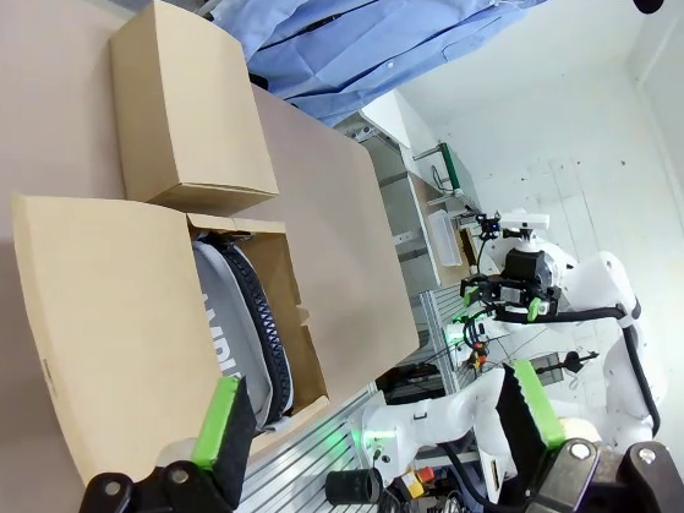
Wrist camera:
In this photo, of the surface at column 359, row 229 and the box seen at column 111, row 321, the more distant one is the surface at column 359, row 229.
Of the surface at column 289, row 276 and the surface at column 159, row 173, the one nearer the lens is the surface at column 159, row 173.
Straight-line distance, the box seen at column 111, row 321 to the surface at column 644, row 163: 146 inches.
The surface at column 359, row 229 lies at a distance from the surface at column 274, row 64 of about 17 inches.
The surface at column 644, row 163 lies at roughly 113 inches from the camera.
